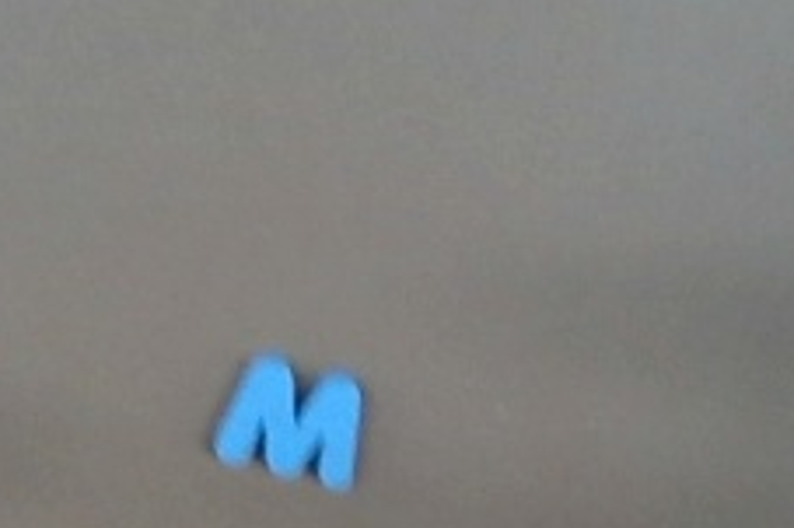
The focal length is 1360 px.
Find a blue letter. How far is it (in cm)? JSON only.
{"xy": [313, 424], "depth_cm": 37.3}
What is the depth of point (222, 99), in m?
0.350
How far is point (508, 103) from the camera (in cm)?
35.5
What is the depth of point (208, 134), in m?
0.353
